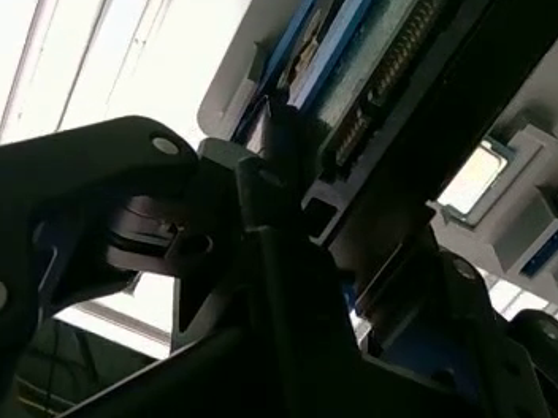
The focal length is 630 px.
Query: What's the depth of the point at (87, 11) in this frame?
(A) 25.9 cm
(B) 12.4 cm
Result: A
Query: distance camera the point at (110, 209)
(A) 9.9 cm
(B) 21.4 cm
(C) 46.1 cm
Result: A
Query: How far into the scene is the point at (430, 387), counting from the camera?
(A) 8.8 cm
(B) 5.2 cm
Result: A
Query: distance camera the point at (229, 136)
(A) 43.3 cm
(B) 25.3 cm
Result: B
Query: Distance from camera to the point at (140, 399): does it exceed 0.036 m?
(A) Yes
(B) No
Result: A
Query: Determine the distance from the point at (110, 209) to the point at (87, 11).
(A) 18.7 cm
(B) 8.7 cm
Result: A
